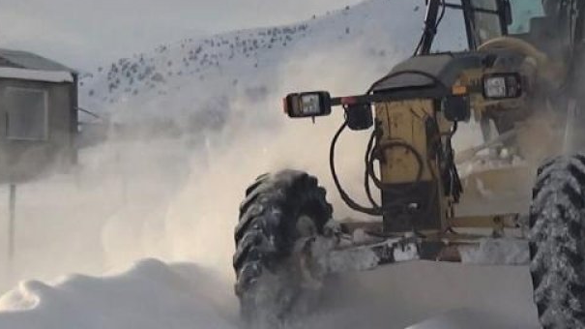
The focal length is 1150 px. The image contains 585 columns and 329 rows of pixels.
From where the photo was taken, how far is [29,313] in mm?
7249

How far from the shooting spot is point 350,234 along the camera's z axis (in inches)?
332

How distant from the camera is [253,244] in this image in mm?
8189

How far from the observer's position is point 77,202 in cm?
1991

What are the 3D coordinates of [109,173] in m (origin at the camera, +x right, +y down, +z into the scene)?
(-4.94, 0.26, 31.94)

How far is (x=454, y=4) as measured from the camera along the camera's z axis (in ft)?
33.7

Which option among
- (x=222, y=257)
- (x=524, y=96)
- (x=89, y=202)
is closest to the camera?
(x=524, y=96)

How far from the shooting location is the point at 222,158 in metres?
11.9

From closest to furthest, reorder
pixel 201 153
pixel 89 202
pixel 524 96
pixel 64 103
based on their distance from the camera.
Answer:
pixel 524 96, pixel 201 153, pixel 89 202, pixel 64 103

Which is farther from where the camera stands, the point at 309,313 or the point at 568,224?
the point at 309,313

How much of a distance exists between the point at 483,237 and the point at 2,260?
689 centimetres

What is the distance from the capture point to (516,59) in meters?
8.61

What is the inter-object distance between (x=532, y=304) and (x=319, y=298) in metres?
1.66

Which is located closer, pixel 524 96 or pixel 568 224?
pixel 568 224

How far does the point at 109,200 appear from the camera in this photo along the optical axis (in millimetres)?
19696

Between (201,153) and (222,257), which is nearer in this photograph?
(222,257)

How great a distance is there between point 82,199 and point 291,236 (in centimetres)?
1310

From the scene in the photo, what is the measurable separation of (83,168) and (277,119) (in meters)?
22.4

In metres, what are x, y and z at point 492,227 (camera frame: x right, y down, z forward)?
(1.41, 0.45, 8.02)

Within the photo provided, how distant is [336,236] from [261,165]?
3010mm

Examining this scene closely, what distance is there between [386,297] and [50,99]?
88.6 ft

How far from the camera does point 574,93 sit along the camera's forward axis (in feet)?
29.7

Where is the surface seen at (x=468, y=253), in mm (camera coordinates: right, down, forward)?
(1164, 585, 7523)
